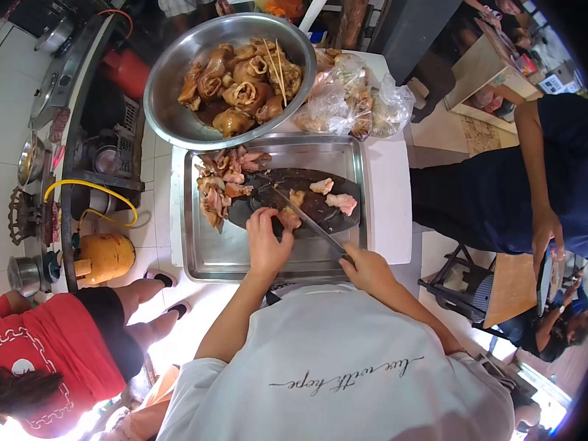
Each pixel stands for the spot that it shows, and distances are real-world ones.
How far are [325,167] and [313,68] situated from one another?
229mm

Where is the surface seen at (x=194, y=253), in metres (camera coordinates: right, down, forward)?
(-0.237, 0.079, 0.499)

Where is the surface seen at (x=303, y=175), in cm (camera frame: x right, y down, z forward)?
(2.1, -10.1, 49.6)

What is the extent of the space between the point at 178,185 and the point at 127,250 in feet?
3.467

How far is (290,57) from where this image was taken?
0.465 meters

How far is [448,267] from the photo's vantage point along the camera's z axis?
1.175 meters

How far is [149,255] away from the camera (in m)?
1.254

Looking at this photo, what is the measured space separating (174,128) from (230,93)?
169mm

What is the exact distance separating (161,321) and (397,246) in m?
1.146

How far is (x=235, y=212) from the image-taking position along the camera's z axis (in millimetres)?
490

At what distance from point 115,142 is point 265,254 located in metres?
1.398

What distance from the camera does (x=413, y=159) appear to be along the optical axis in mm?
1279

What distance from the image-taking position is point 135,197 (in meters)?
1.228

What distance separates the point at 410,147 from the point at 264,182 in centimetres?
127.8

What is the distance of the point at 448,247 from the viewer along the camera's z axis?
1334mm

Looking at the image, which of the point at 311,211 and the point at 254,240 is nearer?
the point at 254,240

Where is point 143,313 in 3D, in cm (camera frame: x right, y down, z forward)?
(-83.2, 52.3, 97.2)

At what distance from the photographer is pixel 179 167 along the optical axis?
0.501 m

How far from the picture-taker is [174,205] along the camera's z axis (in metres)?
0.504
